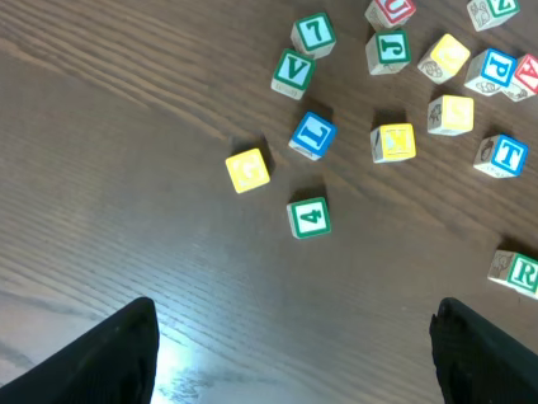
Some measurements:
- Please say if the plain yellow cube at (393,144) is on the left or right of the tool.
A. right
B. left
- A
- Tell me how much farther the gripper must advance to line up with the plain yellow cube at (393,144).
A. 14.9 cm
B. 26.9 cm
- B
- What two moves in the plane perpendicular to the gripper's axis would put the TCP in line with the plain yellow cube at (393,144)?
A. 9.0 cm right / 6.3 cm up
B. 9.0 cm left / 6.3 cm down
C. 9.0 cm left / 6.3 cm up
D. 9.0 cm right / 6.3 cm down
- D
